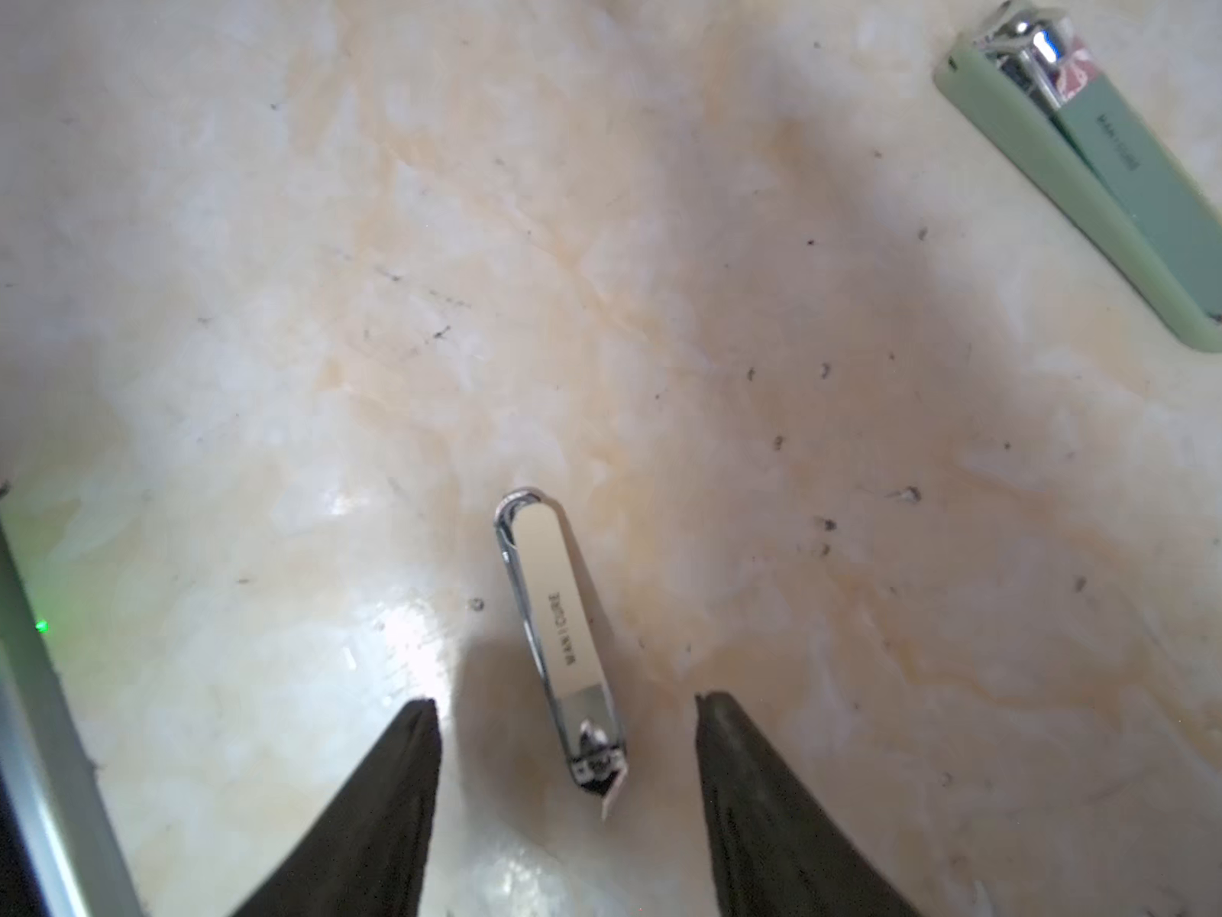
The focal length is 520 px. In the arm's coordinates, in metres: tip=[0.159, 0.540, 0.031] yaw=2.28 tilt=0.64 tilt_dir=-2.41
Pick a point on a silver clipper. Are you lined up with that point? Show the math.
Silver clipper: pixel (558, 634)
Spot straight below the gripper: (561, 721)
Error right in the image ≈ 0.000 m
Error up in the image ≈ 0.017 m
Image right, in the arm's axes = (cos(yaw), sin(yaw)) = (cos(2.28), sin(2.28)) = (-0.651, 0.759)
Image up, in the arm's axes = (-sin(yaw), cos(yaw)) = (-0.759, -0.651)
Move = error right × image right + error up × image up = 0.000 × (-0.651, 0.759) + 0.017 × (-0.759, -0.651) = (-0.013, -0.011) m
New position = tip + move = (0.159, 0.540) + (-0.013, -0.011) = (0.146, 0.529) m
Distance to move = √((-0.013)² + (-0.011)²) = 0.017 m
Lined up (within 0.02 m)? 0.017 < 0.02, so yes
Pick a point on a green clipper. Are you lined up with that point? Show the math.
Green clipper: pixel (1107, 197)
Spot straight below the gripper: (561, 721)
Error right in the image ≈ 0.120 m
Error up in the image ≈ 0.106 m
Image right, in the arm's axes = (cos(yaw), sin(yaw)) = (cos(2.28), sin(2.28)) = (-0.651, 0.759)
Image up, in the arm's axes = (-sin(yaw), cos(yaw)) = (-0.759, -0.651)
Move = error right × image right + error up × image up = 0.120 × (-0.651, 0.759) + 0.106 × (-0.759, -0.651) = (-0.159, 0.022) m
New position = tip + move = (0.159, 0.540) + (-0.159, 0.022) = (0.000, 0.562) m
Distance to move = √((-0.159)² + 0.022²) = 0.161 m
Lined up (within 0.02 m)? 0.161 ≥ 0.02, so no
